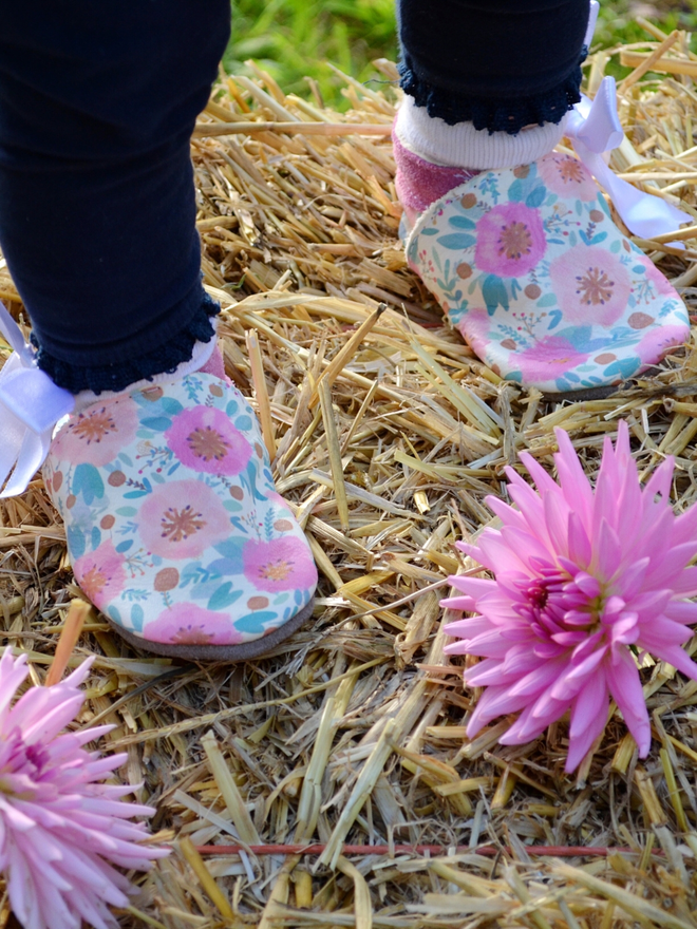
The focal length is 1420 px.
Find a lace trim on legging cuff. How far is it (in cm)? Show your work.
Pixel: (493, 109)
Endpoints: (404, 92), (576, 102)
Span in pixels = √((576 − 404)² + (102 − 92)²) = 172 px
Physical span ≈ 5.6 cm
Distance = focal length × physical span ÷ span in pixels = 1420 × 5.6 ÷ 172 = 46.2 cm
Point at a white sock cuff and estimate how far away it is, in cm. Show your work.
Pixel: (471, 140)
Endpoints: (395, 130), (551, 149)
Span in pixels = √((551 − 395)² + (149 − 130)²) = 157 px
Physical span ≈ 5.3 cm
Distance = focal length × physical span ÷ span in pixels = 1420 × 5.3 ÷ 157 = 47.9 cm
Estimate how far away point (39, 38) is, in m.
0.344
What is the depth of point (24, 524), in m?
0.448
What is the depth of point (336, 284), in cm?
53.8
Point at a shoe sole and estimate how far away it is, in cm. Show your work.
Pixel: (220, 650)
Endpoints: (129, 644), (311, 614)
Span in pixels = √((311 − 129)² + (644 − 614)²) = 184 px
Physical span ≈ 5.2 cm
Distance = focal length × physical span ÷ span in pixels = 1420 × 5.2 ÷ 184 = 40.1 cm
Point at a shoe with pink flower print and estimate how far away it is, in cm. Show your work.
Pixel: (181, 522)
Endpoints: (98, 399), (261, 652)
Span in pixels = √((261 − 98)² + (652 − 399)²) = 301 px
Physical span ≈ 8.8 cm
Distance = focal length × physical span ÷ span in pixels = 1420 × 8.8 ÷ 301 = 41.5 cm
